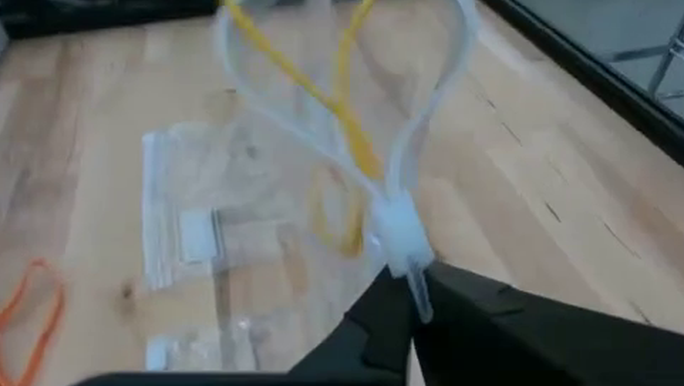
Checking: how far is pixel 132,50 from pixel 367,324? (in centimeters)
~50.8 centimeters
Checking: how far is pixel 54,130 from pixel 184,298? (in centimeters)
~22.5 centimeters
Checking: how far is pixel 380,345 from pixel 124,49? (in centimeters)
~52.3 centimeters
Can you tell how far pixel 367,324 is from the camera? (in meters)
Estimated at 0.072 meters.
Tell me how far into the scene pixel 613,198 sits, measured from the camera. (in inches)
Pixel 613,198 sits about 12.6 inches away.
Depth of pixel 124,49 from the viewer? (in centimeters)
Depth: 49.8 centimeters.
